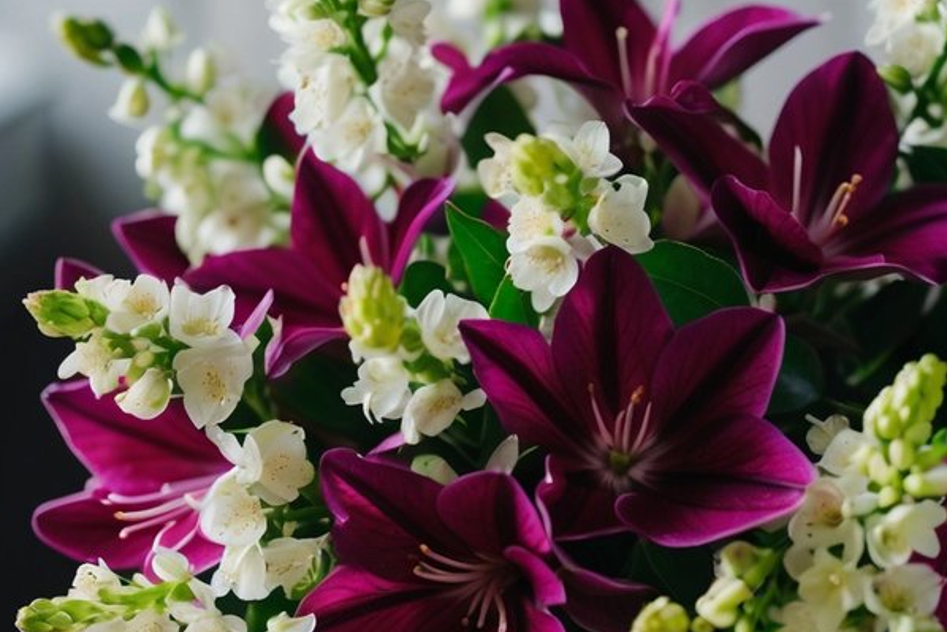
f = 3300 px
> closer one? the white flower cluster at (x=865, y=585) / the magenta flower at (x=623, y=46)
The white flower cluster
> Depth estimate for the dark pink petal at (x=718, y=485), please. No need to be exact.
39 inches
> Depth reading at point (x=878, y=355)? No need to be exact.
44 inches
> Camera distance of point (x=927, y=100)? No need to be exact.
43 inches
> distance from the magenta flower at (x=623, y=46) to the dark pink petal at (x=718, y=485)? No need to be exact.
7 inches
> Give the depth of point (x=844, y=502) relative to the camera. No need to be exact.
38 inches
> what depth is point (x=903, y=328) at
No need to be exact.
44 inches
